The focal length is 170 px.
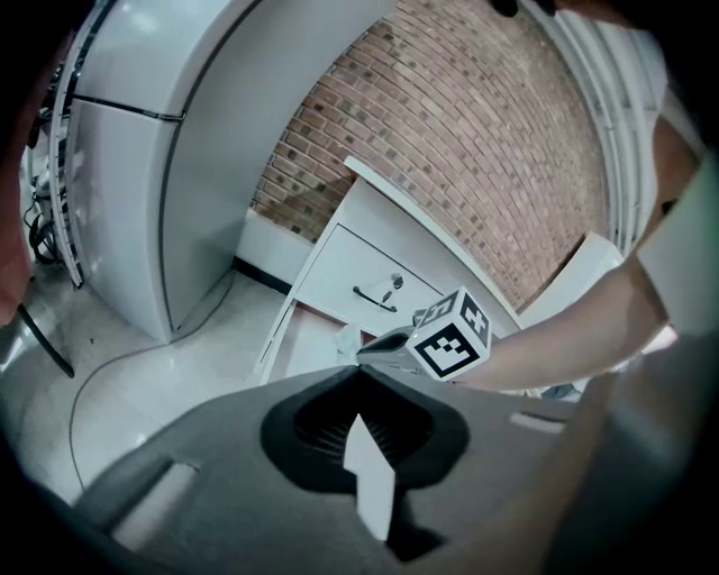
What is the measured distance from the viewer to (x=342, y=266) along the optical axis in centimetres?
32.0

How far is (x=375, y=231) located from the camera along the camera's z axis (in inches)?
11.11

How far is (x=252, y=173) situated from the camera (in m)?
0.51

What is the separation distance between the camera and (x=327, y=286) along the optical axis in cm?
34.6

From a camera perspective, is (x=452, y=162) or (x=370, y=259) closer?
(x=370, y=259)

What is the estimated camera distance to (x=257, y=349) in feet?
2.09

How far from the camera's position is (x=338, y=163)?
2.091 ft

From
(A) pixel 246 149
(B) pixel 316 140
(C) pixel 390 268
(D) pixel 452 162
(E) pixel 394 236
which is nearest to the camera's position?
(E) pixel 394 236

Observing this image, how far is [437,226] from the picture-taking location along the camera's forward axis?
222mm

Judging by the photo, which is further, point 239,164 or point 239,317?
point 239,317

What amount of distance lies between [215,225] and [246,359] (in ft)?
1.71

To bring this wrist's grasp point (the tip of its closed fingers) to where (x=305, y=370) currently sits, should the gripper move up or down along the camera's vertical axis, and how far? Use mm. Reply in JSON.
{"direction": "down", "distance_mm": 178}

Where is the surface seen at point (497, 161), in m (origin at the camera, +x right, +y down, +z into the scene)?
(0.713, -0.645, 0.611)

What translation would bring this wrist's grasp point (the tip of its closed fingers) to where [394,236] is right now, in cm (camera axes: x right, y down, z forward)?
(5.5, -14.0, 17.7)

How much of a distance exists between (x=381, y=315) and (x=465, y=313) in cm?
24.6

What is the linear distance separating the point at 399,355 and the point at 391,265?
169 millimetres

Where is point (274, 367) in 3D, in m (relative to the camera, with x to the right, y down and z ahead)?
(-0.217, 0.212, 0.386)

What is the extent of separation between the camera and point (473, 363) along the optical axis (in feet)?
0.48

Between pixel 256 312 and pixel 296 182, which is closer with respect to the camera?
pixel 296 182

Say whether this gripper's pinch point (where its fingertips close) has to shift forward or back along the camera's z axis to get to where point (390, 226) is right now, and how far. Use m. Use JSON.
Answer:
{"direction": "forward", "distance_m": 0.167}

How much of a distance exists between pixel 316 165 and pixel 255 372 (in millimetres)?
893

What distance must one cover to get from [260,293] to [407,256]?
2.704ft

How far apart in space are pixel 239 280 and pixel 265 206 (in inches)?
16.32

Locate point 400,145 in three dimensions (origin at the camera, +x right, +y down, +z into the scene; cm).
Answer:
(17.9, -60.7, 59.9)

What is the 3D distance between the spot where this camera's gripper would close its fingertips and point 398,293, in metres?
0.26

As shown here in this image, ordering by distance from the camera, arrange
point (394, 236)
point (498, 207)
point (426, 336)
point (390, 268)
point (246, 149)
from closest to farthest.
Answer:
1. point (426, 336)
2. point (394, 236)
3. point (390, 268)
4. point (246, 149)
5. point (498, 207)

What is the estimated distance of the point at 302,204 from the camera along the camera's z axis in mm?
731
